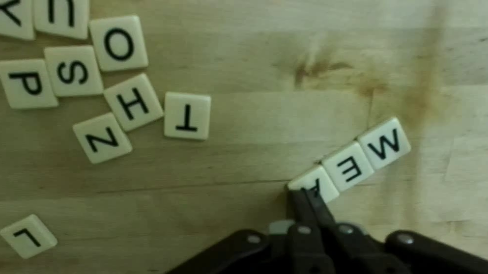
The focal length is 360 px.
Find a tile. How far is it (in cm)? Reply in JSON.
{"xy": [186, 114], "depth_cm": 15.0}
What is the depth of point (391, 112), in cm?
15.9
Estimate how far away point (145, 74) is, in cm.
14.5
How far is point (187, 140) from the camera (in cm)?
15.9
